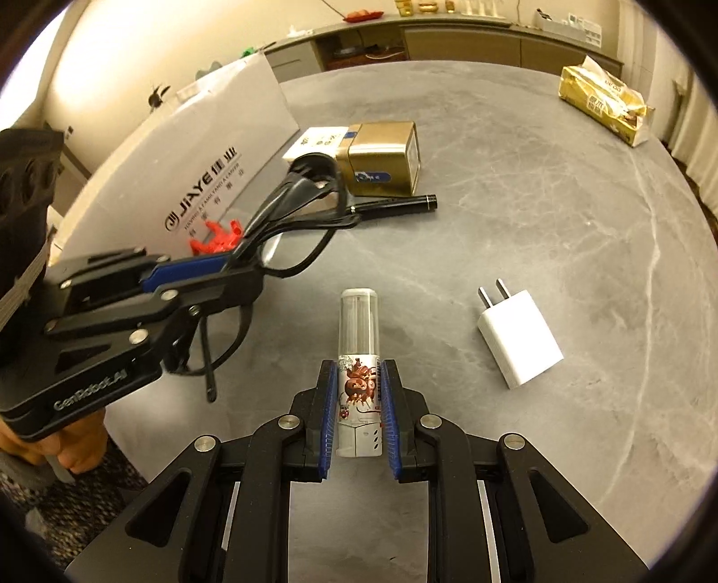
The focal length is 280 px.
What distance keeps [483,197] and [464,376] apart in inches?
5.17

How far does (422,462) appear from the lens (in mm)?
65

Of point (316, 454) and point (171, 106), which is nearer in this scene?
point (316, 454)

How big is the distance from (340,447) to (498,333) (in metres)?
0.09

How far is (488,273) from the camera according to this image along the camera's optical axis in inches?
6.09

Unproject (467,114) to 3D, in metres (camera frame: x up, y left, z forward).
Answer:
(0.201, -0.122, 0.237)

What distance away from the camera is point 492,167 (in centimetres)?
19.3

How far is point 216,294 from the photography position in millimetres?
110

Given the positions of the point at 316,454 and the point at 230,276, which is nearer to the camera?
the point at 316,454

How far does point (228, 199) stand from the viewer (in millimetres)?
251

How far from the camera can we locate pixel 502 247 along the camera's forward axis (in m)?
0.16

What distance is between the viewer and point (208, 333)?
19.1cm

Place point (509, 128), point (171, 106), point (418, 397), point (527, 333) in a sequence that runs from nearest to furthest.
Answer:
point (418, 397)
point (527, 333)
point (509, 128)
point (171, 106)

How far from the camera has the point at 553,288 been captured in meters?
0.14

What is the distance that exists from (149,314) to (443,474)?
10.9 centimetres

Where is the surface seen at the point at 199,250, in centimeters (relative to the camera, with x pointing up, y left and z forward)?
(4.3, 14.7, 22.8)

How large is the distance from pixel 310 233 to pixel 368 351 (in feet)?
0.39

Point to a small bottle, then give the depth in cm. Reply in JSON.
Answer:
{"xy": [359, 359], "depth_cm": 11.9}
